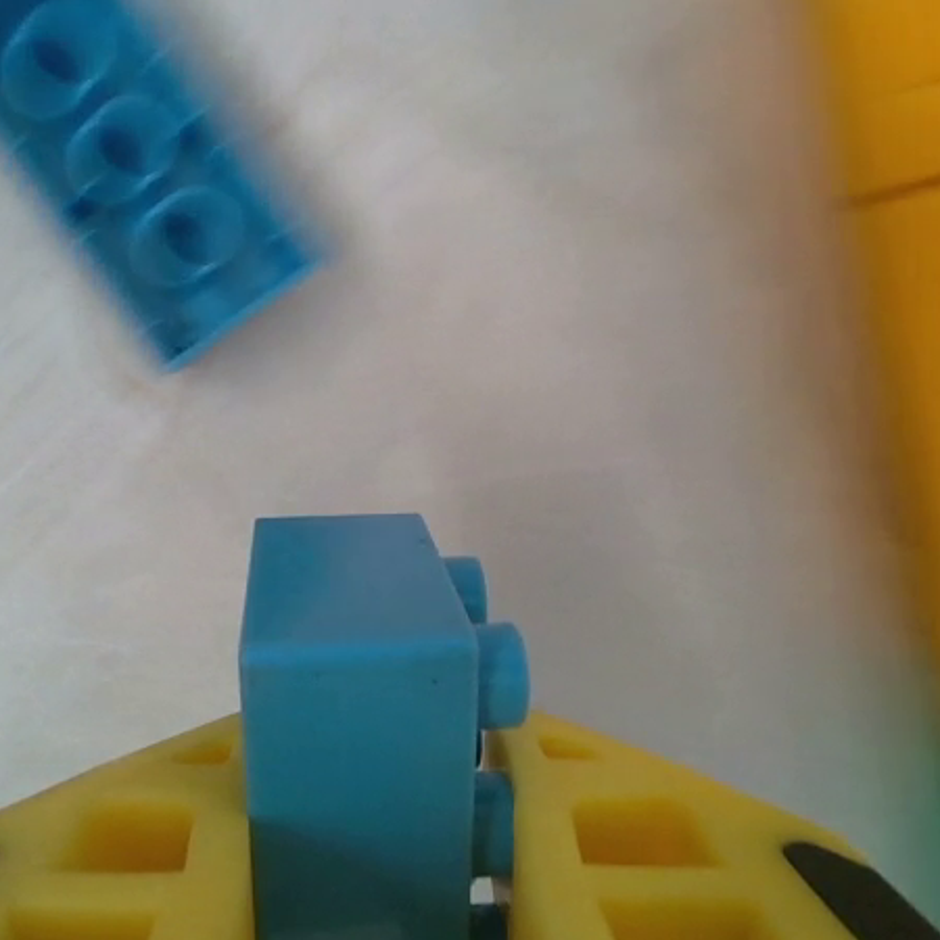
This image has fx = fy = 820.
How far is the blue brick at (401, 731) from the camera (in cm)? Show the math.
True size ≈ 2.0 cm
Edges: (245, 731), (487, 731)
Size in the image = 487 - 245 = 242 px
Depth = focal length × true size / size in the image = 820 × 2.0 / 242 = 6.8 cm
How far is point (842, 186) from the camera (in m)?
0.154
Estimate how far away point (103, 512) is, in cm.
15.2
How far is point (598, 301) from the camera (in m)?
0.172
